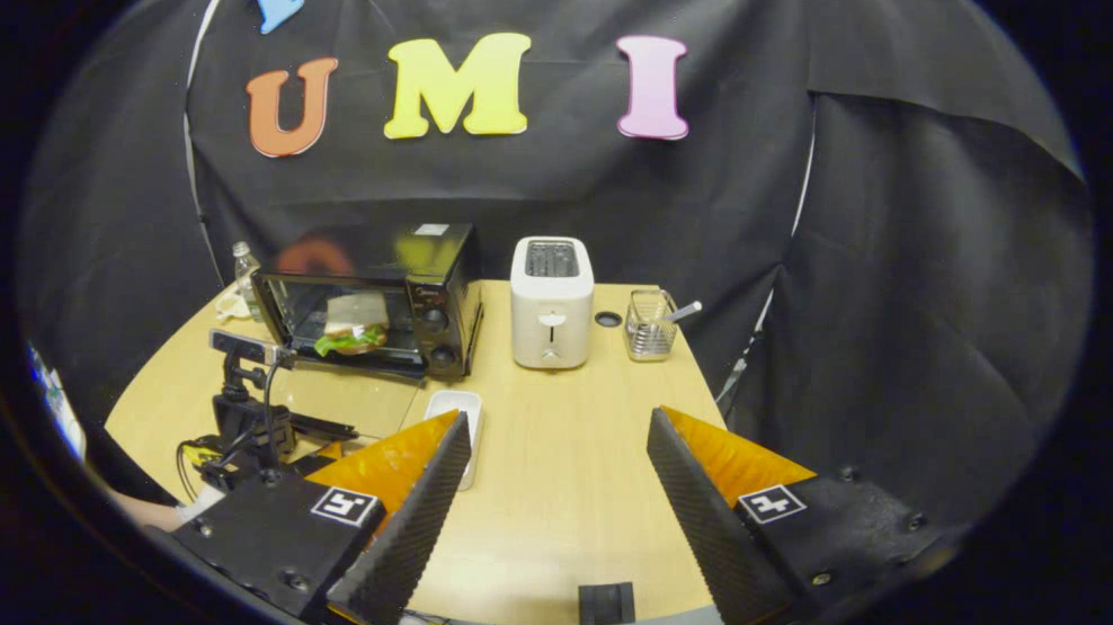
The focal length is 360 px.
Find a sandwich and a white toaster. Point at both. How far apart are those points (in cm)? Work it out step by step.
Sandwich: at (357, 322), depth ≈ 51.2 cm
White toaster: at (553, 283), depth ≈ 50.0 cm
Difference across the image ≈ 31.6 cm
Depth difference = 51.2 − 50.0 = 1.2 cm
Distance = √(difference across the image² + depth difference²) = √(31.6² + 1.2²) = 31.6 cm
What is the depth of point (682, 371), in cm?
53.9
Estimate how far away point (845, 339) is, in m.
0.56
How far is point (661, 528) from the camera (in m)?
0.29
